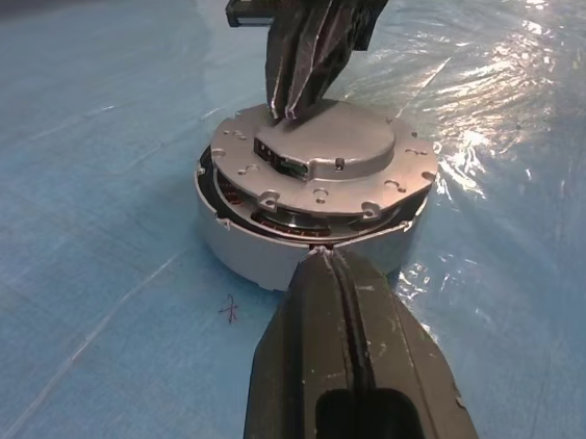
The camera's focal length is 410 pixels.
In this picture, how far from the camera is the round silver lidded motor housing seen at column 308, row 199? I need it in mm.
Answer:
Approx. 140 mm
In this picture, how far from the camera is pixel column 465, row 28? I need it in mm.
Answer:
Approx. 470 mm
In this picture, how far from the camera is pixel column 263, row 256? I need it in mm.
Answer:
Approx. 136 mm
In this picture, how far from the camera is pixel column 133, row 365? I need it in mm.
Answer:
Approx. 137 mm
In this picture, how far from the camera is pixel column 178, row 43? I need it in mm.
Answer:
Approx. 405 mm
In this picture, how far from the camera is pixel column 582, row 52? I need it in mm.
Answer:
Approx. 423 mm
